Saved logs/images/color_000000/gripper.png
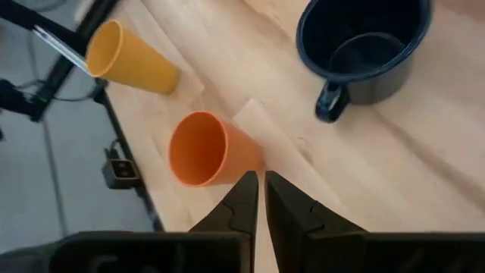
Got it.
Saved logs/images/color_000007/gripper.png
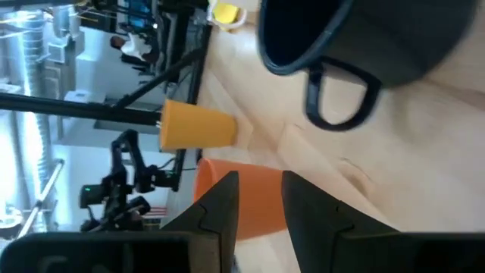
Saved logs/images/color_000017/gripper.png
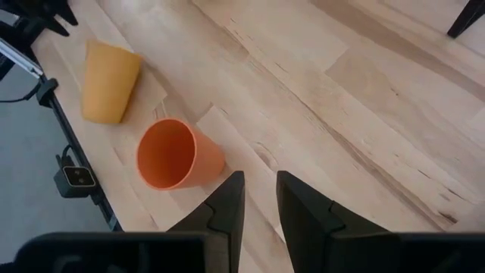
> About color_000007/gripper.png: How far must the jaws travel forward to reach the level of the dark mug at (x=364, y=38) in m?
0.032
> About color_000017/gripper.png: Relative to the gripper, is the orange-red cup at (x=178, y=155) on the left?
Yes
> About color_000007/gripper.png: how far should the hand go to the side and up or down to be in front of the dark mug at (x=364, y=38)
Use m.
right by 0.050 and up by 0.060
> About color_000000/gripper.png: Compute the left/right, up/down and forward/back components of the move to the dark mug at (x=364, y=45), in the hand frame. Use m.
right by 0.132, up by 0.057 and forward by 0.201
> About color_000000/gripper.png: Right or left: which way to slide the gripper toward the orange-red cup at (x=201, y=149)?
left
